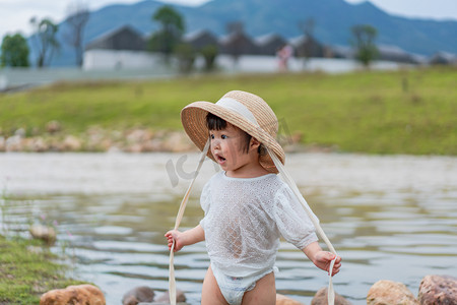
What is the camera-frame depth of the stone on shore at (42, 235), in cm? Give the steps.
Opposite edges: (29, 227), (56, 239)
Actual size across the line of sight: about 24.1 cm
Apparent size = sqrt((56 - 29)^2 + (239 - 227)^2) = 30 px
Focal length: about 630 px
Depth = focal length * actual size / apparent size = 630 * 24.1 / 30 = 506.1 cm
